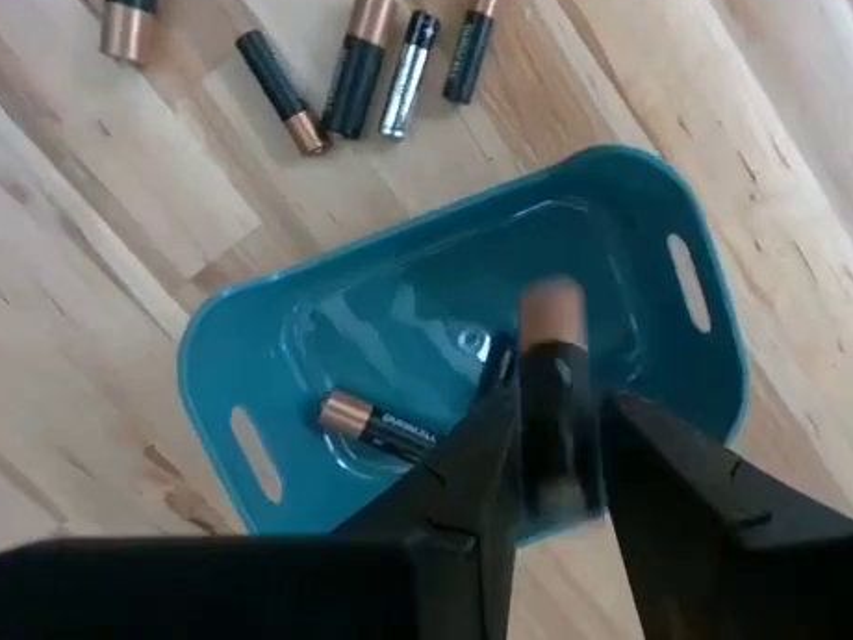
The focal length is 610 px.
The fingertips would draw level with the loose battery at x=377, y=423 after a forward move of 3.9 inches.
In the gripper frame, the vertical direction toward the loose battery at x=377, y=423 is down.
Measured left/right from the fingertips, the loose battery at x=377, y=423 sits 2.4 inches left.
